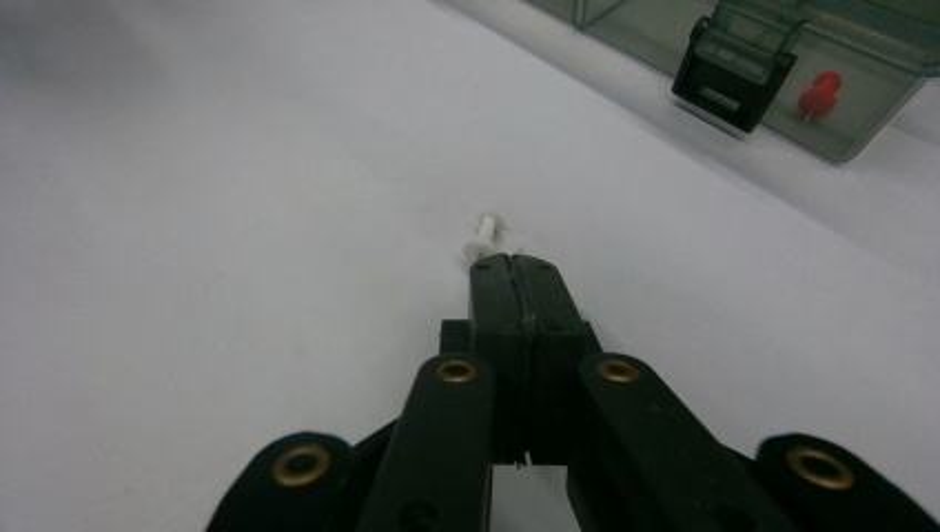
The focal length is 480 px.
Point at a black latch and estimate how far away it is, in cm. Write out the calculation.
Pixel: (734, 74)
Edges: (688, 45), (773, 96)
Span in pixels = sqrt((773 - 688)**2 + (96 - 45)**2) = 99 px
True span ~ 2.7 cm
Distance from the camera = focal length * true span / span in pixels = 480 * 2.7 / 99 = 13.1 cm
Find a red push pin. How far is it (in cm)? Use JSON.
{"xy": [816, 96], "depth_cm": 12.5}
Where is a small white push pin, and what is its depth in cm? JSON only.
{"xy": [484, 236], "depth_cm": 12.4}
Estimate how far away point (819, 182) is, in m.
0.134
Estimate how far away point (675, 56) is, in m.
0.150
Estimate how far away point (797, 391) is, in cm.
10.5
